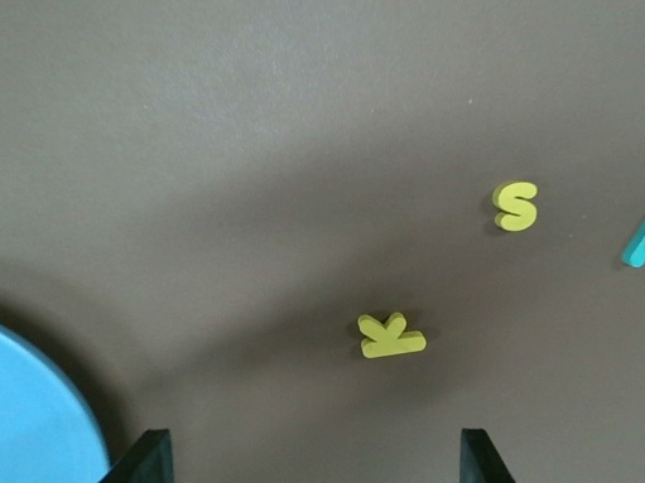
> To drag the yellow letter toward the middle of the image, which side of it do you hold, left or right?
Left.
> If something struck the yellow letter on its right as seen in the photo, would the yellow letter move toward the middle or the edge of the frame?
The middle.
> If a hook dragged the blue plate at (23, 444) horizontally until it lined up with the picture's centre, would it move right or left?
Right.
